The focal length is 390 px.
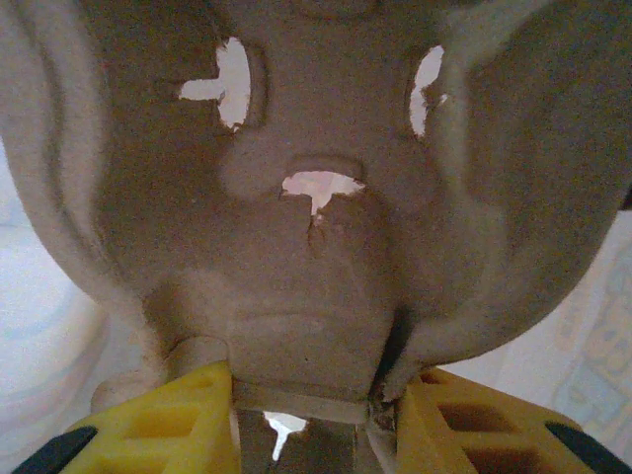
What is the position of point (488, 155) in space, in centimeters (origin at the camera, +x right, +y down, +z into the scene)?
(3.1, -1.4, 6.7)

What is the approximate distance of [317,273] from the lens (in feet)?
0.272

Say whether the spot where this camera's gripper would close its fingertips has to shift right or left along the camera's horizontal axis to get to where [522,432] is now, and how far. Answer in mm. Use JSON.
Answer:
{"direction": "right", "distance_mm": 32}

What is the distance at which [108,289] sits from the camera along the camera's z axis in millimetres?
76

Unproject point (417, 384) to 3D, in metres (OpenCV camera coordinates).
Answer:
(0.021, 0.029, 0.076)

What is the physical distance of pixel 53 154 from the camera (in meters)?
0.063

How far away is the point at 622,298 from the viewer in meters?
0.259

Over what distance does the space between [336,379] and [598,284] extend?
26.3 cm

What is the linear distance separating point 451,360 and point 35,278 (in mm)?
333

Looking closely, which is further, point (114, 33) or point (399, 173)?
point (399, 173)

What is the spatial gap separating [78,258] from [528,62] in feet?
0.274

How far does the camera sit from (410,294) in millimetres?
84

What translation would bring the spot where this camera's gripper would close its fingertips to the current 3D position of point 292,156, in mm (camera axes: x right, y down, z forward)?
(-6, -56, 4)

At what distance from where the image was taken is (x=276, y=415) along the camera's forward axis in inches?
3.56

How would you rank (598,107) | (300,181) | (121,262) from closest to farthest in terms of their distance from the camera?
(598,107) → (121,262) → (300,181)

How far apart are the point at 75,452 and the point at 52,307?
0.950ft

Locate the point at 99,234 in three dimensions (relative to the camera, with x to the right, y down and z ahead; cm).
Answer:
(-4.0, -0.1, 7.2)

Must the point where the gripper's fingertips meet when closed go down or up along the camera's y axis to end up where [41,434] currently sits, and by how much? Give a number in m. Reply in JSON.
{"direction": "down", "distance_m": 0.106}

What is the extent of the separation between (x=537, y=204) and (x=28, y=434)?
355mm

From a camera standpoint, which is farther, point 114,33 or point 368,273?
point 368,273

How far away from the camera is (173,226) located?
86 mm

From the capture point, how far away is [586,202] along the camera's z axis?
0.189 feet

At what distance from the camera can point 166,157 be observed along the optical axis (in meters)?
0.083

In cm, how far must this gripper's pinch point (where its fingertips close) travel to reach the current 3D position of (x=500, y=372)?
21.3

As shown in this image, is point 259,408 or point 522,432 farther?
point 259,408

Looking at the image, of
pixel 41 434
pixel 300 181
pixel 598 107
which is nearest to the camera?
pixel 598 107

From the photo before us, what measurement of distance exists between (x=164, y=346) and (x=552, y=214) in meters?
0.081
